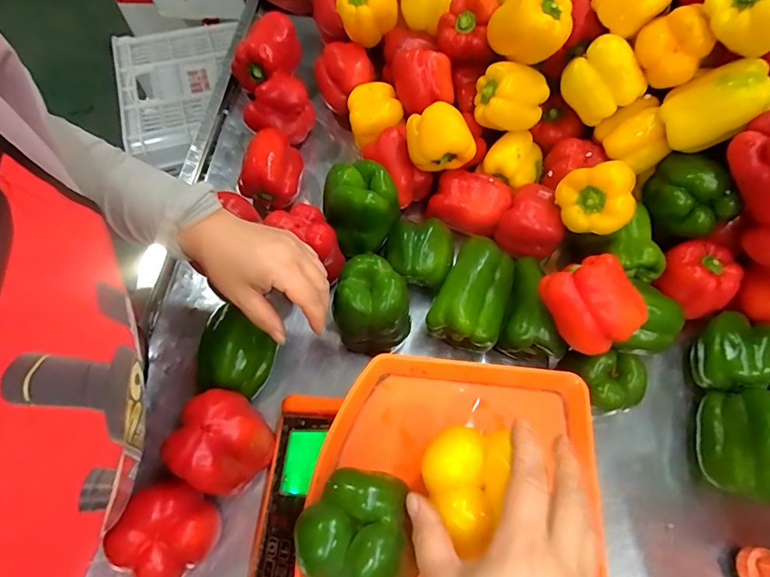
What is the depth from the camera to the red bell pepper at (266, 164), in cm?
58.5
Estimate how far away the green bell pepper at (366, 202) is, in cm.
52.9
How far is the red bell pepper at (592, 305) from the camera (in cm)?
43.4
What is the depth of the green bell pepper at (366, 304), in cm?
48.9
